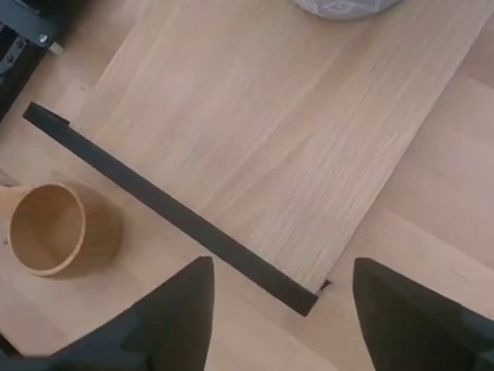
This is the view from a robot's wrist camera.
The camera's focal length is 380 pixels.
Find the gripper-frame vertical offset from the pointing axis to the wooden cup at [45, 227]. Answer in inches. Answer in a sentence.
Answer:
The up/down move of the end effector in its own frame that lines it up with the wooden cup at [45, 227] is 3.8 in down.
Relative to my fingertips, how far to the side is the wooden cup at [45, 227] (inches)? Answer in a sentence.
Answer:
The off-center distance of the wooden cup at [45, 227] from the gripper centerline is 8.9 in left.
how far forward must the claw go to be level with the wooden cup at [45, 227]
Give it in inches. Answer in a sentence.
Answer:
The forward offset of the wooden cup at [45, 227] from the gripper's fingertips along the gripper's axis is 10.4 in.
